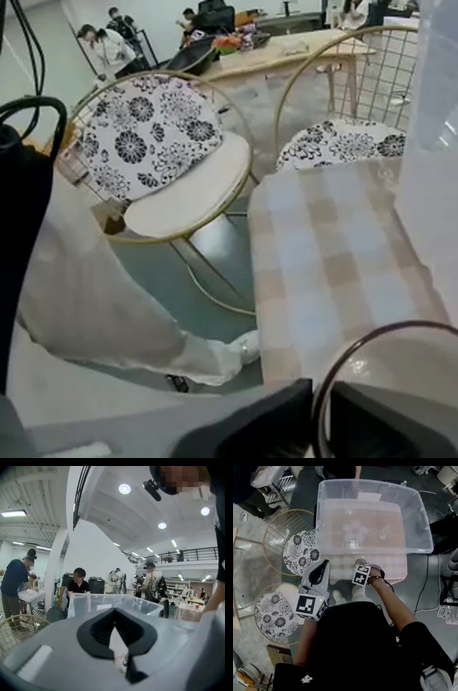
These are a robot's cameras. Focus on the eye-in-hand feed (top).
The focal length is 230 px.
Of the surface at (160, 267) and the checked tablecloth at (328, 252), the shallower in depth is the checked tablecloth at (328, 252).
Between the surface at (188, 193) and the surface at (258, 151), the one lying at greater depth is the surface at (258, 151).
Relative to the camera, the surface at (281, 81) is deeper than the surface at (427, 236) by 250.3 cm.
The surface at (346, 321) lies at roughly 16.3 cm from the camera.
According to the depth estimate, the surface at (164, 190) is 71.5 cm from the camera.
